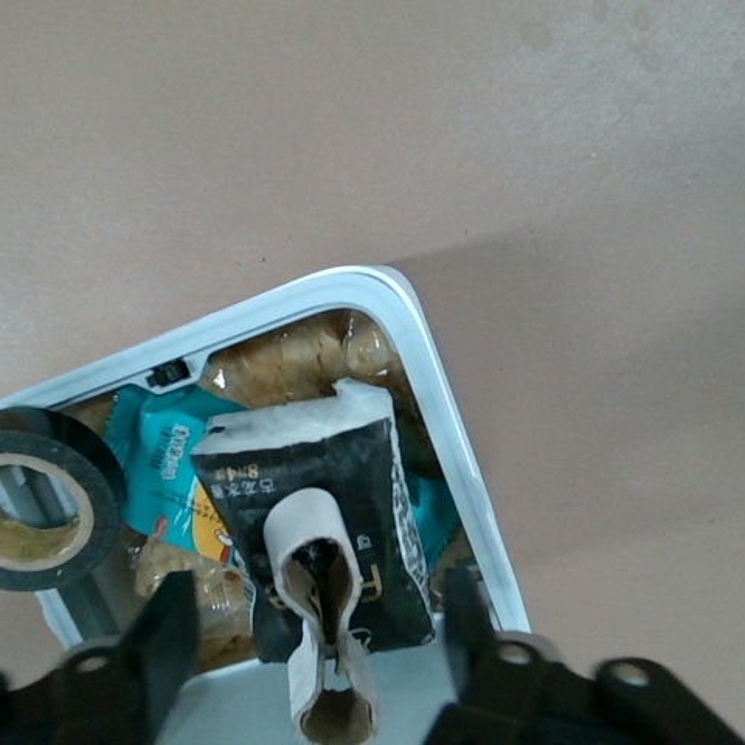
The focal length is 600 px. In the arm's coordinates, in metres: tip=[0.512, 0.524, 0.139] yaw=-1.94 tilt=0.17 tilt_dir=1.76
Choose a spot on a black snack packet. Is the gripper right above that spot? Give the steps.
Black snack packet: at (256, 477)
Where the gripper would land: (329, 566)
Gap right in the picture ≈ -0.023 m
Gap up in the picture ≈ 0.026 m
Picture right, in the arm's axes = (cos(yaw), sin(yaw)) = (cos(-1.94), sin(-1.94)) = (-0.361, -0.933)
Picture up, in the arm's axes = (-sin(yaw), cos(yaw)) = (0.933, -0.361)
Move = gap right · picture right + gap up · picture up = -0.023 · (-0.361, -0.933) + 0.026 · (0.933, -0.361) = (0.033, 0.012) m
Target = tip + move = (0.512, 0.524) + (0.033, 0.012) = (0.545, 0.536) m
Length of the move = √(0.033² + 0.012²) = 0.035 m
Lined up (within 0.02 m)? 0.035 ≥ 0.02, so no
